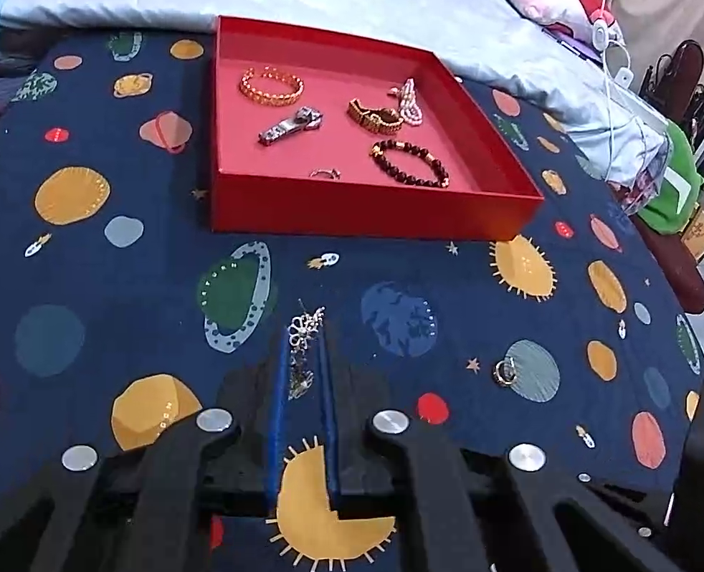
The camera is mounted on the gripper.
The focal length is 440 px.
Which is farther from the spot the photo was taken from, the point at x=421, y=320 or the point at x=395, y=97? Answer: The point at x=395, y=97
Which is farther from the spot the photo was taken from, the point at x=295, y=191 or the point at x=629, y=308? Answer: The point at x=629, y=308
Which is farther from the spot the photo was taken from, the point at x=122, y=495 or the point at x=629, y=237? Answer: The point at x=629, y=237
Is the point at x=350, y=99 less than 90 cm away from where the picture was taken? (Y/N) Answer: Y
